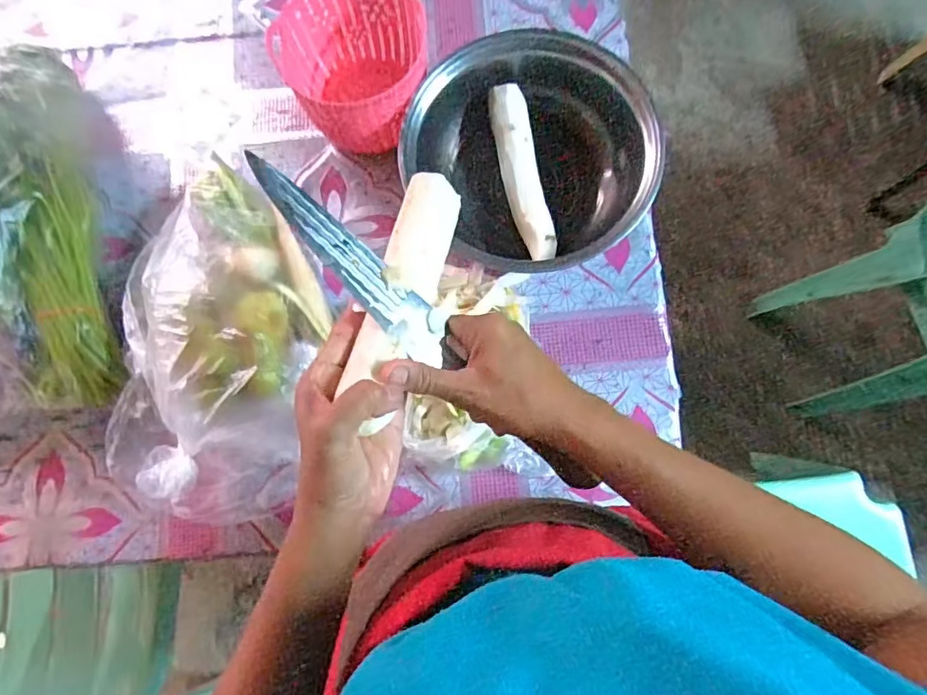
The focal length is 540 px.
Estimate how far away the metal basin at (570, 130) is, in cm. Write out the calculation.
Opposite edges: (398, 150), (665, 150)
Actual size ≈ 30.9 cm
Size in the image = 665 - 398 = 267 px
Depth = focal length × actual size / size in the image = 540 × 30.9 / 267 = 62.5 cm
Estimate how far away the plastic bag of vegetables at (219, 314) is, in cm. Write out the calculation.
Opposite edges: (256, 179), (176, 516)
Actual size ≈ 37.9 cm
Size in the image = √((256 - 176)² + (516 - 179)²) = 346 px
Depth = focal length × actual size / size in the image = 540 × 37.9 / 346 = 59.2 cm
